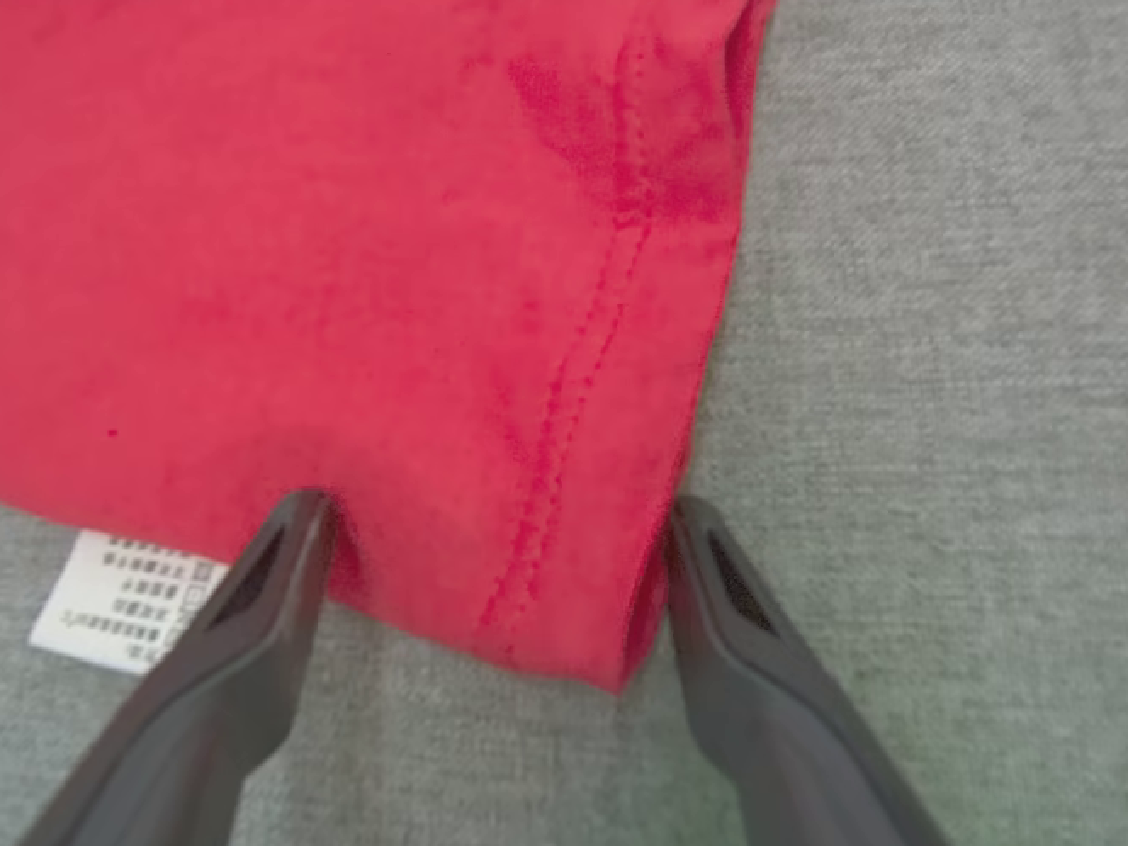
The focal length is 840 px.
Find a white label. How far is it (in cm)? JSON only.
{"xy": [116, 600], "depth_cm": 11.3}
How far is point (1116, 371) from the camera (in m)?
0.093
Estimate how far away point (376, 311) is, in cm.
11.4
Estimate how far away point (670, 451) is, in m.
0.100
